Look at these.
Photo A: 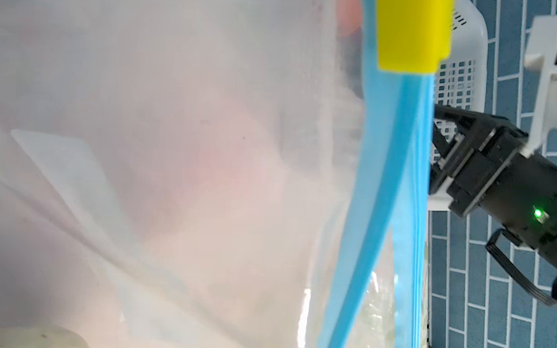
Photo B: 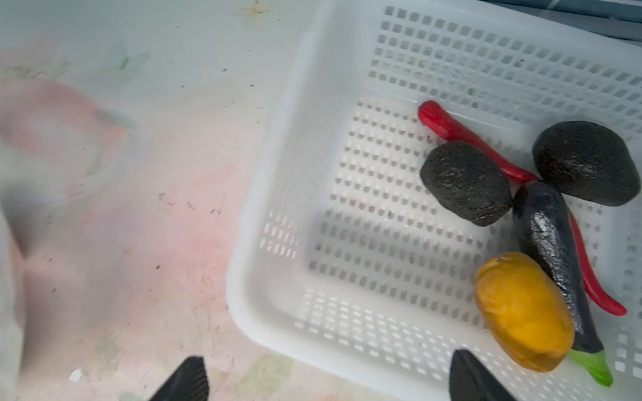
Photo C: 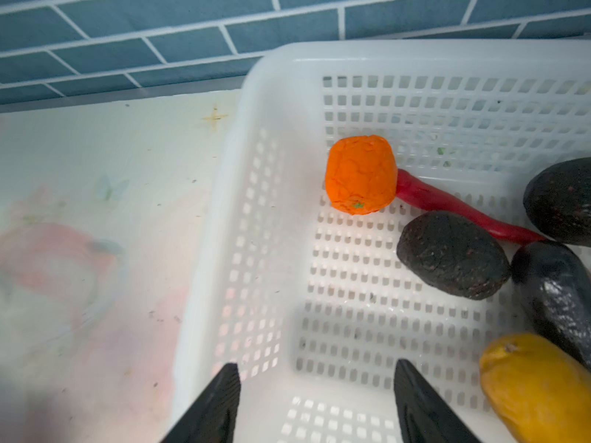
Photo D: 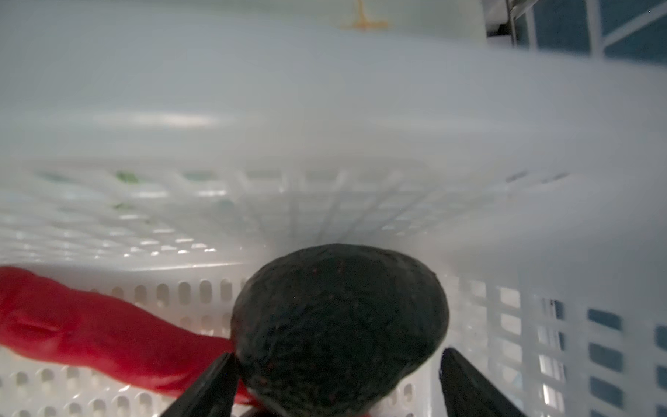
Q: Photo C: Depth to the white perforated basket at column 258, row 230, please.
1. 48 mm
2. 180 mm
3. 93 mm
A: 2.
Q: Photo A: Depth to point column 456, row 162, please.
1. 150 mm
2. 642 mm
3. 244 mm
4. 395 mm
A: 3.
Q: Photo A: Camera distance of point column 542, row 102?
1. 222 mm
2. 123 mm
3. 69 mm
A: 1.
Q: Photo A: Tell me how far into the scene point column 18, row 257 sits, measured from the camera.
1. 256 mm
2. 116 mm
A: 1.
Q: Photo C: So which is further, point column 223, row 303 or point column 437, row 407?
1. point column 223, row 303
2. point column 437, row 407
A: 1.
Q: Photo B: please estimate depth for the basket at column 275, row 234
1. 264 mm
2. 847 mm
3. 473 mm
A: 1.
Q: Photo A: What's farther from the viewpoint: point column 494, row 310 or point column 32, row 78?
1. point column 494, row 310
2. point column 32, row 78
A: 1.
